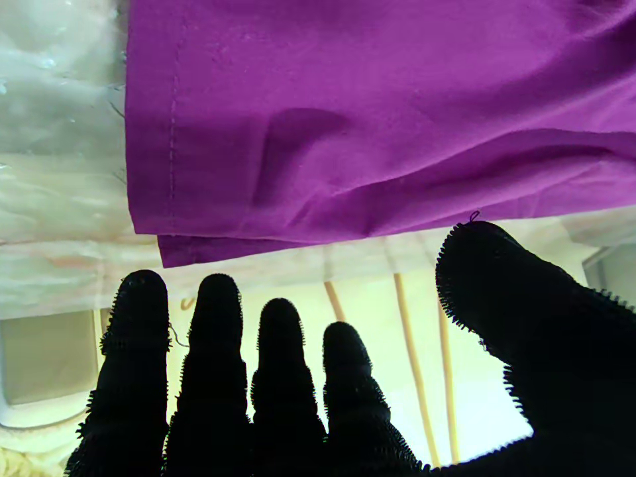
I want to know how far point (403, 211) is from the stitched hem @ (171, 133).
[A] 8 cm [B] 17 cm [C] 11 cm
C
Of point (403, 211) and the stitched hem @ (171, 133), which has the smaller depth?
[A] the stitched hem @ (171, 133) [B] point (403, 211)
A
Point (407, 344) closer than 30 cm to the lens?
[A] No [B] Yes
A
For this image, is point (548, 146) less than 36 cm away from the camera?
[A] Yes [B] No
A
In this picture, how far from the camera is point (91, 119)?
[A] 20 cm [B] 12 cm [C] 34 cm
B
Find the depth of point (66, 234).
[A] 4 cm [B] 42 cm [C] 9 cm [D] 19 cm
D
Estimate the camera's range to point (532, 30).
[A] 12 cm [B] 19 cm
A
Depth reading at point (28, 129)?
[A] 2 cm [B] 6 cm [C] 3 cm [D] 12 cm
D
